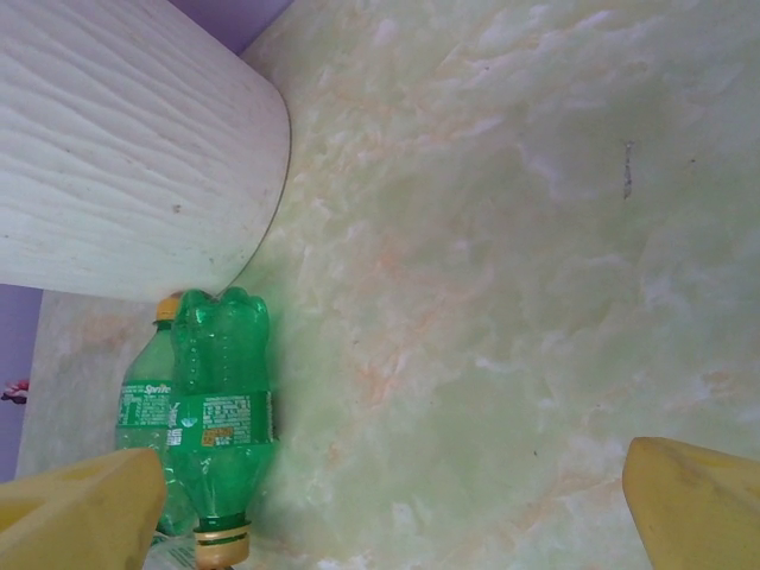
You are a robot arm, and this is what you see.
I need to move sideways to line up with the green label at (144, 404), and the move is sixteen centimetres left.
I need to move sideways to line up with the green bottle at (220, 442), and the move is nine centimetres left.
Counting only the direction the gripper points, the green bottle at (220, 442) is ahead of the jaw tips by thirteen centimetres.
